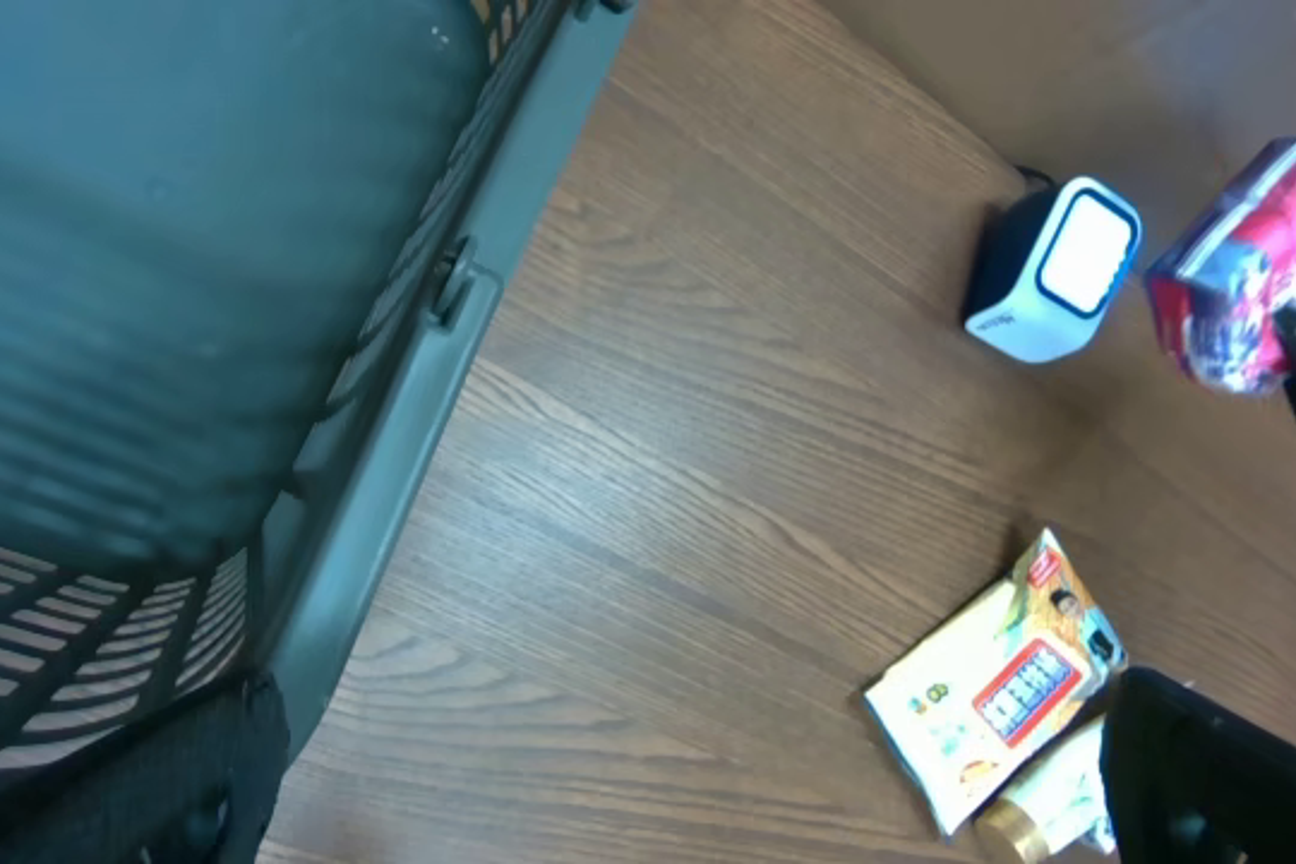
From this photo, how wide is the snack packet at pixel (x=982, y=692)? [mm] 113 millimetres
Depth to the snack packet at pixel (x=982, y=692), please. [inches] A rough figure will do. 22 inches
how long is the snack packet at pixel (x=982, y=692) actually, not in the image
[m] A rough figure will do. 0.19 metres
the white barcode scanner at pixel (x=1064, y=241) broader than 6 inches no
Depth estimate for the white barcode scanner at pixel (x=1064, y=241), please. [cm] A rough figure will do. 57 centimetres
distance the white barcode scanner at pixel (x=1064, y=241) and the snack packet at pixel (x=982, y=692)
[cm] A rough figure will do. 34 centimetres
